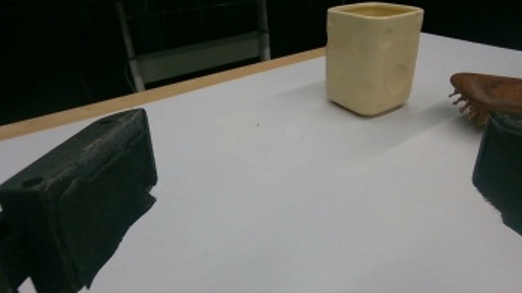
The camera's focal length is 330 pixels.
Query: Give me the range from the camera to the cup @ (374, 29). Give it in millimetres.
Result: 315 millimetres
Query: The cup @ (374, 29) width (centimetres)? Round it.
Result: 10 centimetres
